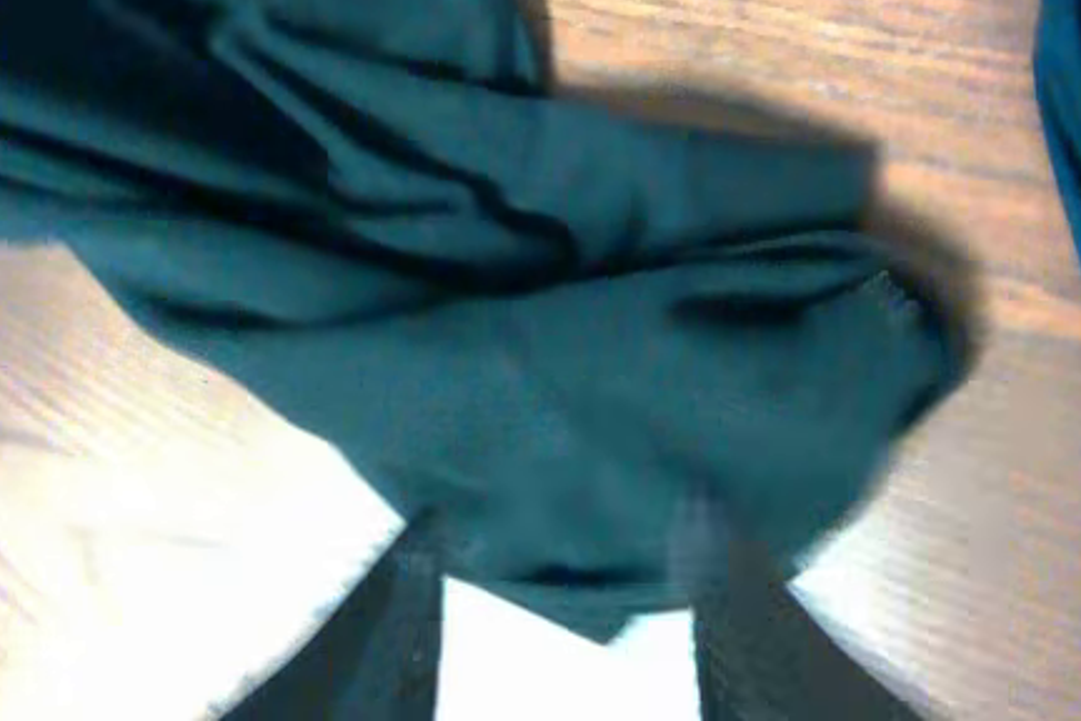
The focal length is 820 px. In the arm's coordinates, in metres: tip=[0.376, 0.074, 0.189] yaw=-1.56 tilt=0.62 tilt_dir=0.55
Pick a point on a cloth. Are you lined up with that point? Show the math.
Cloth: pixel (521, 271)
Going straight down, the gripper lands at: (757, 421)
Gap right in the image ≈ -0.086 m
Gap up in the image ≈ 0.053 m
Image right, in the arm's axes = (cos(yaw), sin(yaw)) = (cos(-1.56), sin(-1.56)) = (0.011, -1.000)
Image up, in the arm's axes = (-sin(yaw), cos(yaw)) = (1.000, 0.011)
Move = gap right × image right + gap up × image up = -0.086 × (0.011, -1.000) + 0.053 × (1.000, 0.011) = (0.052, 0.087) m
Goal = tip + move = (0.376, 0.074) + (0.052, 0.087) = (0.428, 0.161) m
Length of the move = √(0.052² + 0.087²) = 0.101 m
Lined up (within 0.02 m)? 0.101 ≥ 0.02, so no
